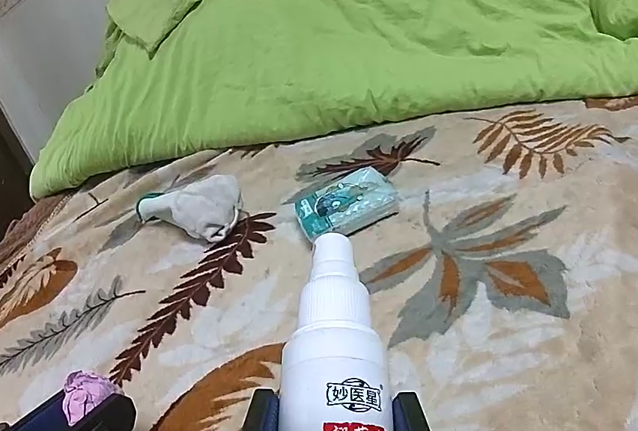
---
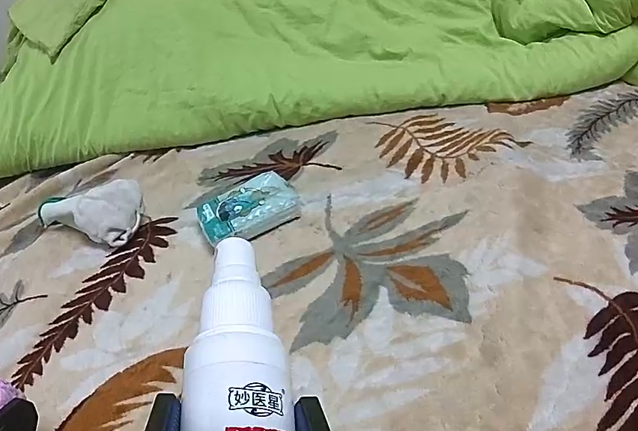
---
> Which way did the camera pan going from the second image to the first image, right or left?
left
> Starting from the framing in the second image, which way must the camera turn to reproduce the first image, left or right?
left
